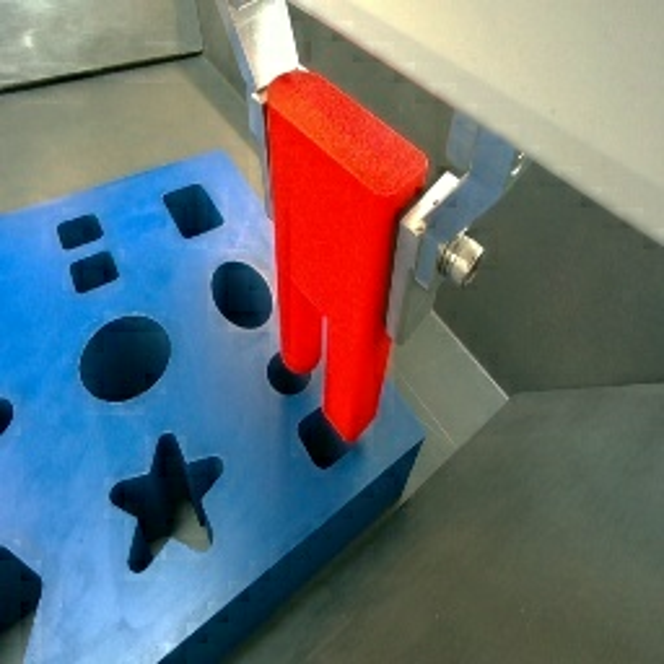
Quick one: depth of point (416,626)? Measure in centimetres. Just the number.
15.0
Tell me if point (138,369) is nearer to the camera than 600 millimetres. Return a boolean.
true
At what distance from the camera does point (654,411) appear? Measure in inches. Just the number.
7.5
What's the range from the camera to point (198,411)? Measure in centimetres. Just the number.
19.1
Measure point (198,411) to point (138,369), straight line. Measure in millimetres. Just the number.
70
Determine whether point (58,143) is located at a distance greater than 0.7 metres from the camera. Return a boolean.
false
